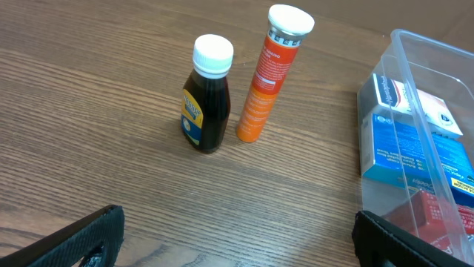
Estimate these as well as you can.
(1) Rotating the image by a full turn, which half holds the container @ x=430, y=67, right or left?
Solution: right
(2) Which side of centre would the container @ x=430, y=67 appear on in a copy of this photo wrongly mirrored left-to-right twice, right or left?
Solution: right
